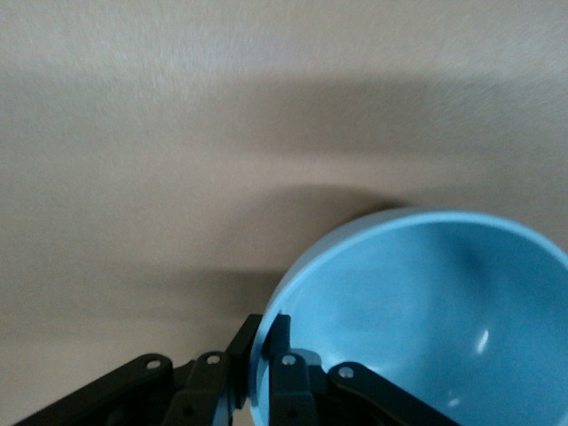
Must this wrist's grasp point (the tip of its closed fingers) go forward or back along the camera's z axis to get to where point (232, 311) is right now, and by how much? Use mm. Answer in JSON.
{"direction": "forward", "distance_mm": 19}

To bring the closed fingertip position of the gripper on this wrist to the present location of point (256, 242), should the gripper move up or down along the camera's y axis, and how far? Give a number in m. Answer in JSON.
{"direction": "up", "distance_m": 0.049}

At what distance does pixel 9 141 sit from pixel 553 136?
24.5 centimetres

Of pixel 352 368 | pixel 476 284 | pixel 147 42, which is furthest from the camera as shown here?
pixel 476 284

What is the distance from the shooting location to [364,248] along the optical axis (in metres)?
0.172

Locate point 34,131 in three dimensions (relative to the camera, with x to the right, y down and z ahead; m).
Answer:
(-0.113, -0.038, 0.152)

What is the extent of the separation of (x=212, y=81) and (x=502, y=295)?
0.168 metres

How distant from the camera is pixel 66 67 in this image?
0.144 m

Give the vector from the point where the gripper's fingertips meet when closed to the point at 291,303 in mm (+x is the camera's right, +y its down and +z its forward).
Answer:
(13, -19, 9)

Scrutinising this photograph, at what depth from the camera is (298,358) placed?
121 millimetres

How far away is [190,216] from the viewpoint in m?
0.166

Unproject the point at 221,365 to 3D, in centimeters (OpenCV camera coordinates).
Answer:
(-2.2, 4.9, 11.3)

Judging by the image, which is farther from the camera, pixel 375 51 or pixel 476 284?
pixel 476 284

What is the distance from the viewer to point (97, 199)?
163 mm

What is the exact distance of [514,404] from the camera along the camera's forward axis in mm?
154

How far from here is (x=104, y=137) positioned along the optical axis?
0.153m

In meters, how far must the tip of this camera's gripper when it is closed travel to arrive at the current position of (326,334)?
0.038

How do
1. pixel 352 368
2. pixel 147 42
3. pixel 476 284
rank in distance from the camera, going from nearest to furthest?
pixel 352 368 → pixel 147 42 → pixel 476 284

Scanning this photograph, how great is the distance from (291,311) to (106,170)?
11.2 cm

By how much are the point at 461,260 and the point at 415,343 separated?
5.3 centimetres

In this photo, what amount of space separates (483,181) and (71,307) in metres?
0.219

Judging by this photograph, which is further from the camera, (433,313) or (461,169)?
(433,313)

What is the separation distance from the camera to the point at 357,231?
0.132m

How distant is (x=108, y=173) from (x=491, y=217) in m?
0.165

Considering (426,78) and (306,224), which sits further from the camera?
(306,224)

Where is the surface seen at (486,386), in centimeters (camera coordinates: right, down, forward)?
(9.8, 8.3, 16.6)

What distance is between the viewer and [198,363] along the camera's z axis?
117mm
